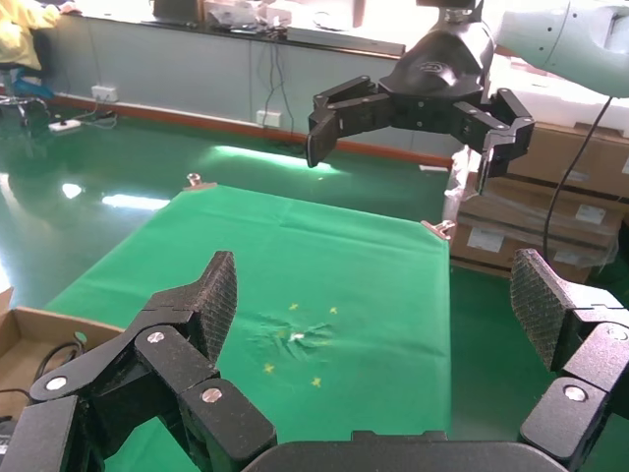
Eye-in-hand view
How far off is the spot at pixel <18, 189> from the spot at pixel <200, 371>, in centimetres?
294 centimetres

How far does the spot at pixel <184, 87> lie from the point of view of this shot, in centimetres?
326 centimetres

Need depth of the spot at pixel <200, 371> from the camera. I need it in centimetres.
9 centimetres

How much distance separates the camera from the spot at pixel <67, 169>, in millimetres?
2761 millimetres

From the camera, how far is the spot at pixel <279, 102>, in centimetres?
313 centimetres

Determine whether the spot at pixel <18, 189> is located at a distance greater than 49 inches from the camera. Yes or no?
yes

